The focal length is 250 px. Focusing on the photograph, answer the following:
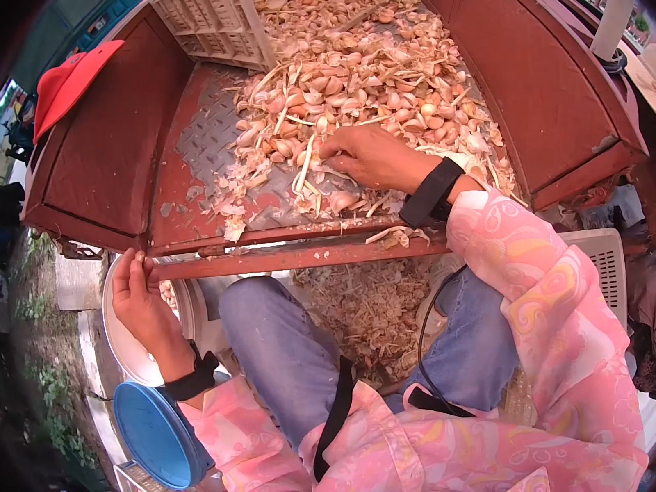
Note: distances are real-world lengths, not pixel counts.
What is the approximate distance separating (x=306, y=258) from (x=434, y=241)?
17.3 centimetres

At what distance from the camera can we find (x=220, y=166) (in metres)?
0.367

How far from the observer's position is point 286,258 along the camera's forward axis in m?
0.325

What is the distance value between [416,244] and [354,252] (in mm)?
85

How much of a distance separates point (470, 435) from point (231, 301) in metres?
0.334

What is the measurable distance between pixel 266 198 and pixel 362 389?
342 mm

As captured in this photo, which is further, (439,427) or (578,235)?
(578,235)

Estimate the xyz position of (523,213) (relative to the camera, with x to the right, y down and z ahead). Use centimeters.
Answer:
(17.9, -3.1, 18.0)

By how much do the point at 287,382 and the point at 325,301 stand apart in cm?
39.8

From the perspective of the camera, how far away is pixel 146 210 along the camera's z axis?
1.113 feet

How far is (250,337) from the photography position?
0.315m

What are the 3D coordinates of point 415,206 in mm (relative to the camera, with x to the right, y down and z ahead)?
(77, -35, 214)

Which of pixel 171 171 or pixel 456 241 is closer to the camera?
pixel 456 241

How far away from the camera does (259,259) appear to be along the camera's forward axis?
32.6 cm

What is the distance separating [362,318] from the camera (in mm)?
641

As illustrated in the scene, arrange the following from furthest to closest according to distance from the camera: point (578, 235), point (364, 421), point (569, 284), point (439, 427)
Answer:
1. point (578, 235)
2. point (364, 421)
3. point (439, 427)
4. point (569, 284)

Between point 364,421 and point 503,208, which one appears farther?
point 364,421

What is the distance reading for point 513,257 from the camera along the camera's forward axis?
18.3 cm

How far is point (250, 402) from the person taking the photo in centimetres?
26.8

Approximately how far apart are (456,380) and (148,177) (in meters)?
0.581

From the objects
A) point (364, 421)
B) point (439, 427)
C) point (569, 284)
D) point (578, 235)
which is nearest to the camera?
point (569, 284)

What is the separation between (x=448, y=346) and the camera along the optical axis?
1.008ft

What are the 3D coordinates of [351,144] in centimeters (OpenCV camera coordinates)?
(2.3, -10.5, 24.6)
